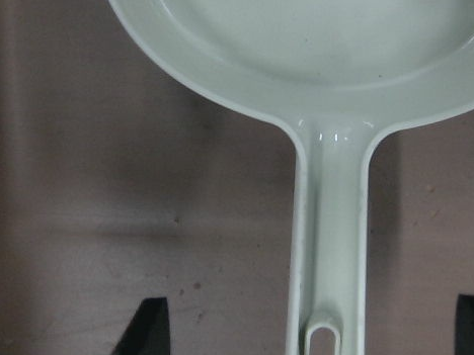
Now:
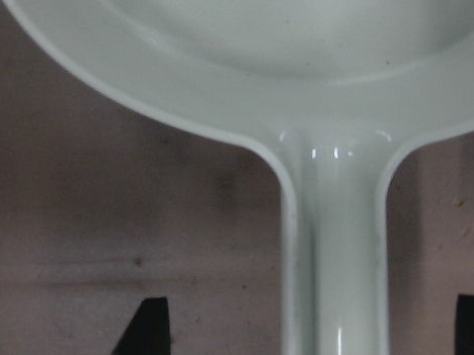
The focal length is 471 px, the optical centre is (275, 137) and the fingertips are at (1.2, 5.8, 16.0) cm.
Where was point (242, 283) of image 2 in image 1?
[257, 242]
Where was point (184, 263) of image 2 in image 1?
[213, 223]
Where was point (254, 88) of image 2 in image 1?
[278, 89]
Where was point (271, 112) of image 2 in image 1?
[291, 106]
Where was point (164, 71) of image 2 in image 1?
[213, 72]
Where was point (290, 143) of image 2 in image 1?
[305, 128]
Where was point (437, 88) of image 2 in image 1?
[413, 96]
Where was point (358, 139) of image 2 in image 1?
[351, 127]
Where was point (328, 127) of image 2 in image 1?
[331, 118]
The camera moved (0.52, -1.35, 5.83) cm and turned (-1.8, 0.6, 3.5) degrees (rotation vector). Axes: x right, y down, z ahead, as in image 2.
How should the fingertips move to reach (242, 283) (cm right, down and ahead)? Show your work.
Same point in image 1: (257, 242)
Lens distortion: small
Corrected for the turn = (257, 242) rotated by (1.8, -0.6, -3.5) degrees = (258, 228)
Parallax in y = 228 - 283 = -55 px
Pixels from centre = 228 - 137 = 91 px
Depth = (focal length * move down - pixels from centre * move ahead) / parallax = (471 * (-1.35) - 91 * 5.83) / (-55) = (-635.85 - 530.53) / (-55) = -1166.38 / (-55) = 21.2 cm
Right of the camera = (x - centre x) * depth / focal length = (242 - 275) * 21.2 / 471 = -1.5 cm
Down from the camera = (y - centre y) * depth / focal length = (283 - 137) * 21.2 / 471 = 6.6 cm
Offset = (right, down, depth) - fingertips = (-1.5, 6.6, 21.2) - (1.2, 5.8, 16.0) = (-2.7, 0.8, 5.2) cm
If I closed now, would that point be between the fingertips? no
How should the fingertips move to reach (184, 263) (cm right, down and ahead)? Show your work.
Same point in image 1: (213, 223)
Lens distortion: small
Corrected for the turn = (213, 223) rotated by (1.8, -0.6, -3.5) degrees = (213, 212)
Parallax in y = 212 - 263 = -51 px
Pixels from centre = 212 - 137 = 75 px
Depth = (focal length * move down - pixels from centre * move ahead) / parallax = (471 * (-1.35) - 75 * 5.83) / (-51) = (-635.85 - 437.25) / (-51) = -1073.1 / (-51) = 21.0 cm
Right of the camera = (x - centre x) * depth / focal length = (184 - 275) * 21.0 / 471 = -4.1 cm
Down from the camera = (y - centre y) * depth / focal length = (263 - 137) * 21.0 / 471 = 5.6 cm
Offset = (right, down, depth) - fingertips = (-4.1, 5.6, 21.0) - (1.2, 5.8, 16.0) = (-5.3, -0.2, 5.0) cm
If I closed now, would that point be between the fingertips? no
